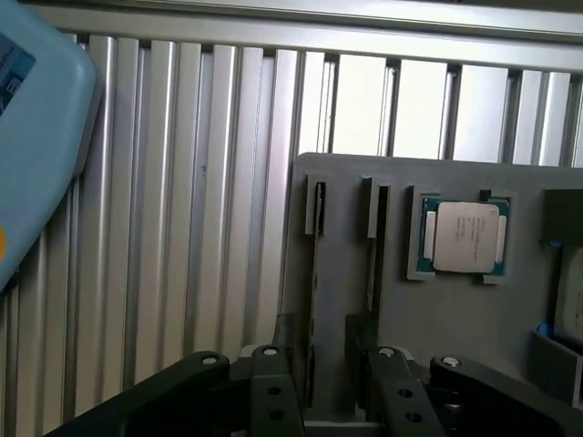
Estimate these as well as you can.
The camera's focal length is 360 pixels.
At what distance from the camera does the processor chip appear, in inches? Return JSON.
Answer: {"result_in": 8.4}
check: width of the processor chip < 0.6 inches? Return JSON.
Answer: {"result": false}
